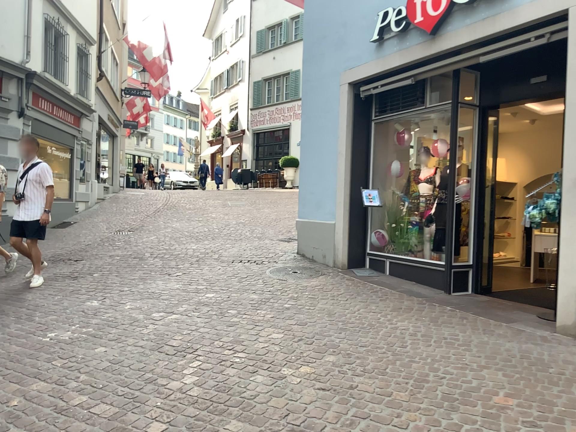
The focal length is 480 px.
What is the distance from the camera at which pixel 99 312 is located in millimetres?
4738

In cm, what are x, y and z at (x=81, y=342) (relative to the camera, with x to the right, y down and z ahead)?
(-165, 103, 391)

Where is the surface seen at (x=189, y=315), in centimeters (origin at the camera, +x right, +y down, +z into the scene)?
(-90, 94, 455)

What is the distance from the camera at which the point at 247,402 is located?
9.04 ft

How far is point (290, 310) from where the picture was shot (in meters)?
4.65

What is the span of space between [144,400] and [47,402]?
0.58 meters

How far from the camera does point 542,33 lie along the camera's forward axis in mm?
4145

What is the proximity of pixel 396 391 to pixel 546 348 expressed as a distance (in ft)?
4.78

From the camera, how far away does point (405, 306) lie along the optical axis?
15.9ft

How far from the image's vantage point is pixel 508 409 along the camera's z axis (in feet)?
8.50

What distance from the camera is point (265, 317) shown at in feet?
14.6

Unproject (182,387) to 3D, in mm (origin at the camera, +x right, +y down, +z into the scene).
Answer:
(-634, 1071, 3002)

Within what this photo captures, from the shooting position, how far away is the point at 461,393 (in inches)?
110

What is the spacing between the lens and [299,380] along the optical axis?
120 inches
